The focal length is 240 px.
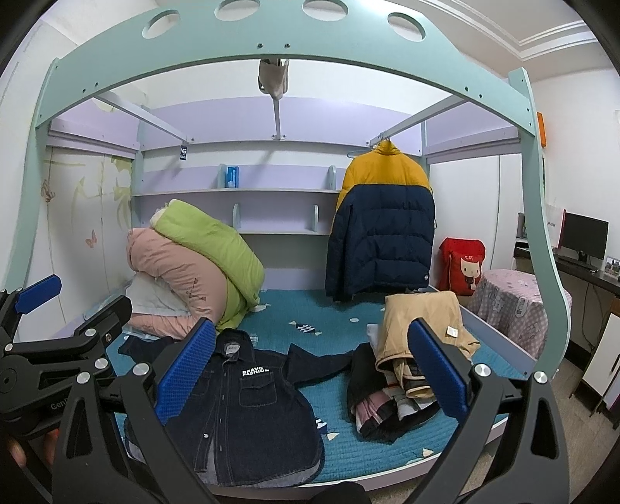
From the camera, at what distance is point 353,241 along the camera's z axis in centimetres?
109.3

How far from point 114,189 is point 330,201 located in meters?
1.286

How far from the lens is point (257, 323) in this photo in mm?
1062

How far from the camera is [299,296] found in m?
1.400

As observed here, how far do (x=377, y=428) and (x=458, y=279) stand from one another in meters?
1.314

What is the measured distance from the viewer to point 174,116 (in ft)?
3.717

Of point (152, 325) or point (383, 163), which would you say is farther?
point (383, 163)

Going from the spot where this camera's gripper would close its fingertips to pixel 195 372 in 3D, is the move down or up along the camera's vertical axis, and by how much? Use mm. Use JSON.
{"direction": "down", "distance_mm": 20}

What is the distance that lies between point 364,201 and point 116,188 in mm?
1377

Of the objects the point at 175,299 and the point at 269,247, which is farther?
the point at 269,247

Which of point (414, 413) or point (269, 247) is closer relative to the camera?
point (414, 413)

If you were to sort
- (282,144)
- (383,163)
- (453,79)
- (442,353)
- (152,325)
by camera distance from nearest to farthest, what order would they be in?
(442,353), (453,79), (152,325), (383,163), (282,144)

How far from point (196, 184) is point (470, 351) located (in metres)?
1.499

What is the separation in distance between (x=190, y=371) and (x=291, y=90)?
1.523 m

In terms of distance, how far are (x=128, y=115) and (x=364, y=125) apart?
144.7 centimetres

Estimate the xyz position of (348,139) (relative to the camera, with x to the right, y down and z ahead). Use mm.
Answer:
(232, -676, 1303)

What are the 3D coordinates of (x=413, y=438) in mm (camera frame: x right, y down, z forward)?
(270, 482, 439)

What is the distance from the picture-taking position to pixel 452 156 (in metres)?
1.069

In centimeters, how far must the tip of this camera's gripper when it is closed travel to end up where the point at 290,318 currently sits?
104.7

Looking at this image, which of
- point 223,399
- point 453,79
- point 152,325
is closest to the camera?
point 453,79

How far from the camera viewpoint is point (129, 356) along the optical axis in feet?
2.140

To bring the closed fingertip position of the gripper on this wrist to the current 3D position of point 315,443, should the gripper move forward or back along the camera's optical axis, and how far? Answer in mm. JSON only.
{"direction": "forward", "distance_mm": 321}

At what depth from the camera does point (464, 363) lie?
0.078 m

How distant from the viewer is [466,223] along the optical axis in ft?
5.084

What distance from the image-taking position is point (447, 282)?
148.6 cm

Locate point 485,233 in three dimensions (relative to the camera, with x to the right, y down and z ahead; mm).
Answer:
(1452, -167, 1590)

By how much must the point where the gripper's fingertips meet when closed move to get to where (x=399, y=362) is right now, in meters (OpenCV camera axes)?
(0.196, 0.204, 0.336)
